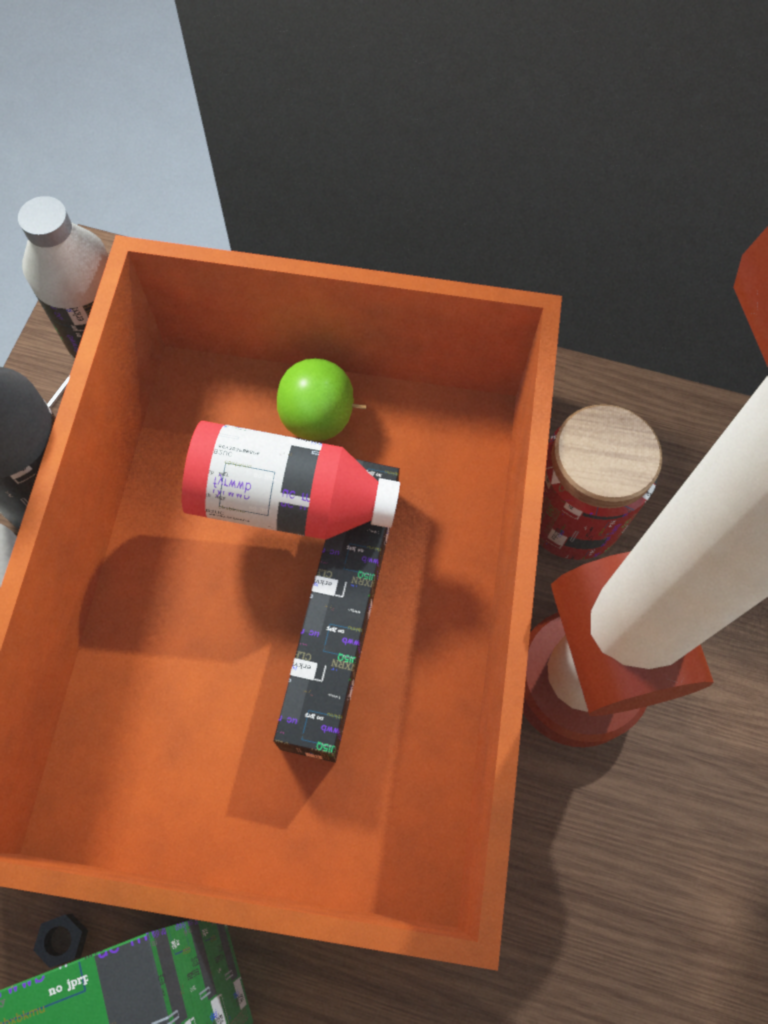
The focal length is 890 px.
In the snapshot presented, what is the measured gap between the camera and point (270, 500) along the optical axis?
547 millimetres

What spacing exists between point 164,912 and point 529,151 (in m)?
0.743

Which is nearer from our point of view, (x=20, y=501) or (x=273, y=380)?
(x=20, y=501)

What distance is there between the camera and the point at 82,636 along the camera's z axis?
0.615 metres

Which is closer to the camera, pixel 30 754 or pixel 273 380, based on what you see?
pixel 30 754

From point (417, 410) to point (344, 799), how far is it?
289 mm

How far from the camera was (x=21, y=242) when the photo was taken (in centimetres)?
183.6

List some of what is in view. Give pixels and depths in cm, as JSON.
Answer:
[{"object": "box", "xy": [333, 637], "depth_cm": 57.0}, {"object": "bottle", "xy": [281, 483], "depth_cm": 54.5}]

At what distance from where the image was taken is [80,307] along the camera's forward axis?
0.613 meters

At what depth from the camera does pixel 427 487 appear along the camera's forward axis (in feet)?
2.166

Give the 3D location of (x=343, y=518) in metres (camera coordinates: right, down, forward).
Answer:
(-0.025, 0.004, 0.557)

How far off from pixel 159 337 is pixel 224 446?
0.595 ft

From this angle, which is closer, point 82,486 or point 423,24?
point 82,486

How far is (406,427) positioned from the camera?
678 mm

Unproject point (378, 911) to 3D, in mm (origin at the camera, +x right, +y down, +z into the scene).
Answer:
(-3, 248, 553)

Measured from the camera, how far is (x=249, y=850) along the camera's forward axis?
1.855 feet

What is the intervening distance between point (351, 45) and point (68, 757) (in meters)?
0.660

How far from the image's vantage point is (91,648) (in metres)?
0.612
